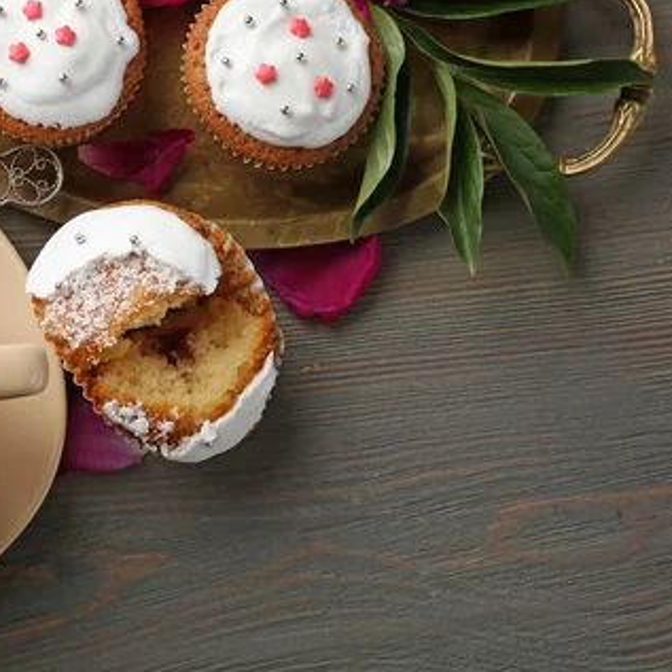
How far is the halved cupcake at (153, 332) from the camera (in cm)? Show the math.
Opposite edges: (79, 214), (235, 447)
Physical span ≈ 8.8 cm
Span in the image = √((235 - 79)² + (447 - 214)²) = 280 px
Focal length ≈ 2430 px
Depth = focal length × physical span / span in the image = 2430 × 8.8 / 280 = 76.4 cm
